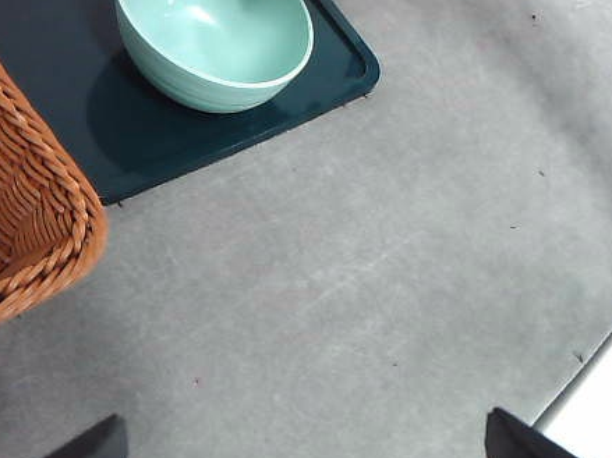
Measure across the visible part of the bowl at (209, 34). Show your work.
Physical span: about 12.0 cm
Edge pixels: (119, 27), (311, 27)
Span in the image = 311 - 119 = 192 px
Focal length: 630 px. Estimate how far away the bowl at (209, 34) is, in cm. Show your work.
Distance from the camera = focal length * physical span / span in the image = 630 * 12.0 / 192 = 39.4 cm
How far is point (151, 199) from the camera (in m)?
0.37
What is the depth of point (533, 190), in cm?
51.4
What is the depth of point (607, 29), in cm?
67.3
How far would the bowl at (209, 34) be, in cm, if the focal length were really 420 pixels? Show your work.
Distance from the camera = focal length * physical span / span in the image = 420 * 12.0 / 192 = 26.2 cm
